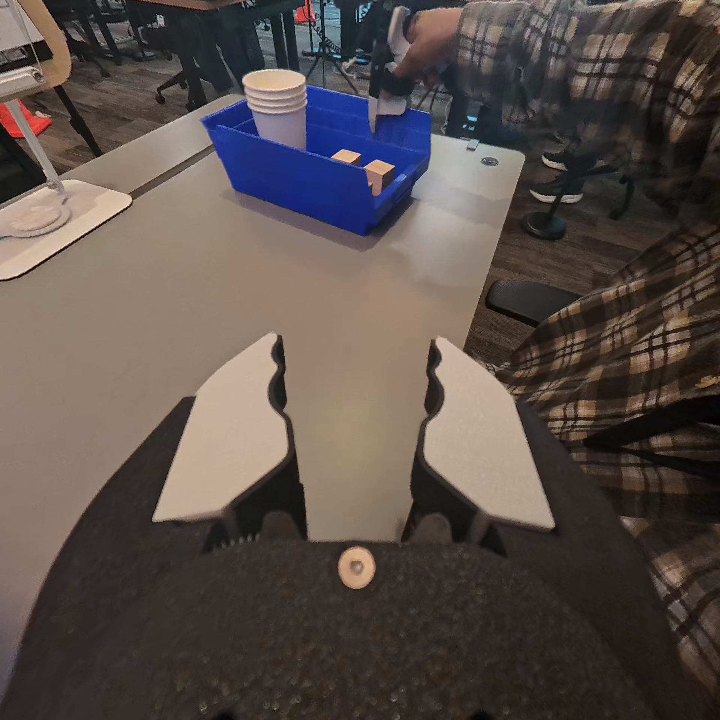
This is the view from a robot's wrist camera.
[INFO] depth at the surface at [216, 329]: 0.356 m
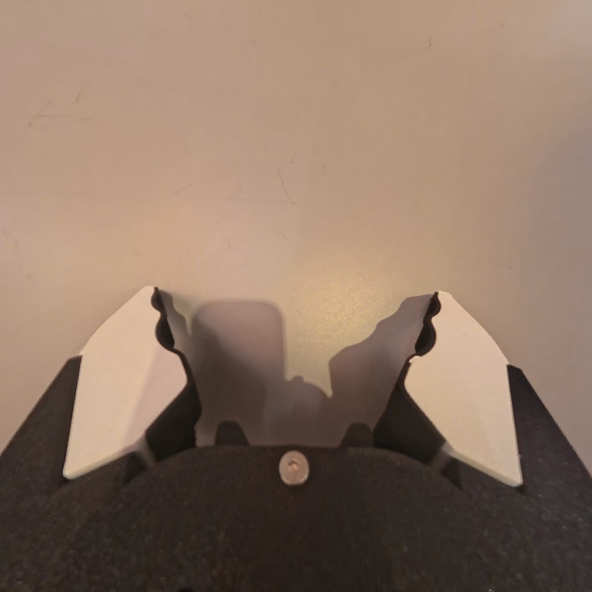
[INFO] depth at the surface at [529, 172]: 0.141 m
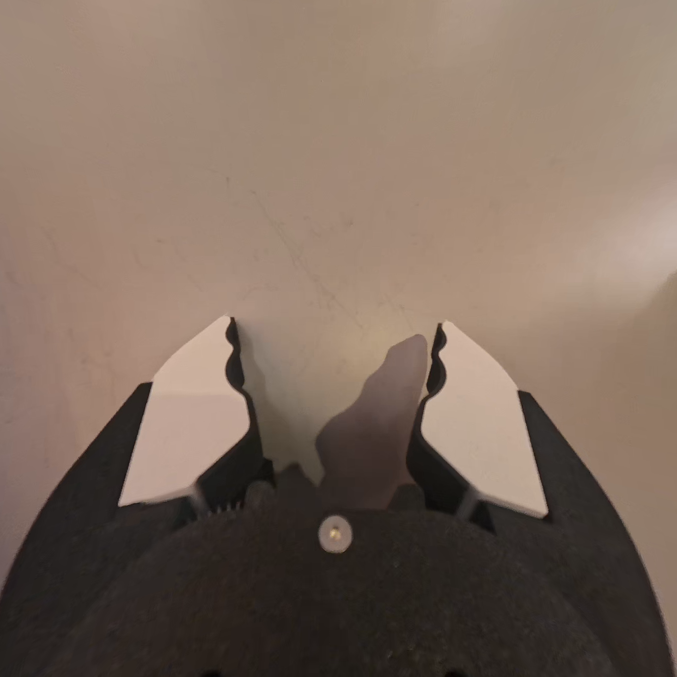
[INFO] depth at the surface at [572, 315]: 0.169 m
